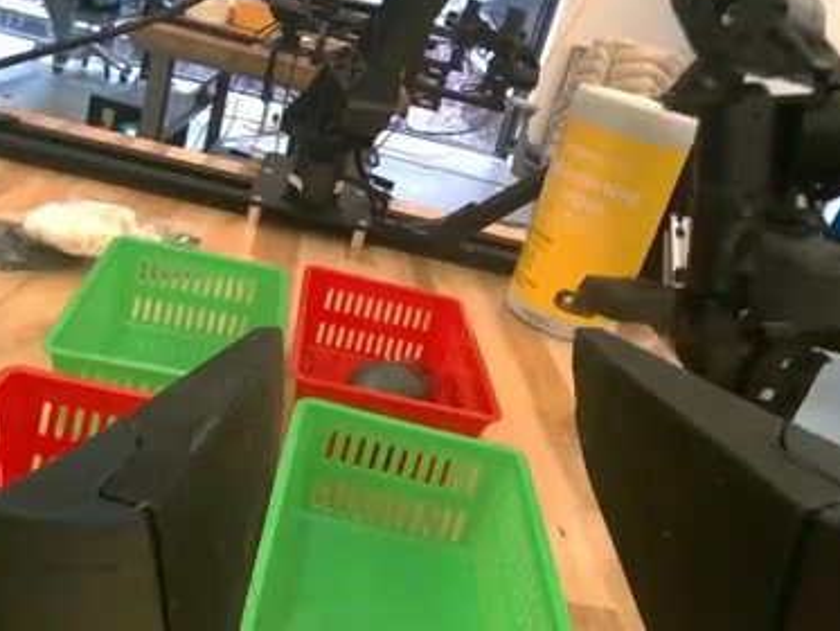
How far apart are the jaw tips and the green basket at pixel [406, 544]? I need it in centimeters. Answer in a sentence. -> The green basket at pixel [406, 544] is located 27.7 centimeters from the end effector's fingertips.
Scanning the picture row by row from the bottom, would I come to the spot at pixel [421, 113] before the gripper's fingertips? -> No.
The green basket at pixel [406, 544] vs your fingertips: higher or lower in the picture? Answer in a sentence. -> The green basket at pixel [406, 544] is lower in the picture.
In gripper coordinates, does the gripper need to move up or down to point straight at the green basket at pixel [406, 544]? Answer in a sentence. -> To aim directly at the green basket at pixel [406, 544], the end effector must shift, in its own frame, down.
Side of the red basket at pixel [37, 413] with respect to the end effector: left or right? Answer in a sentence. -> The red basket at pixel [37, 413] is positioned to the gripper's left.
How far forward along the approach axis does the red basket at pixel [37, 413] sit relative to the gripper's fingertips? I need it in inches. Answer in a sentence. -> The forward offset of the red basket at pixel [37, 413] from the gripper's fingertips along the gripper's axis is 6.7 inches.
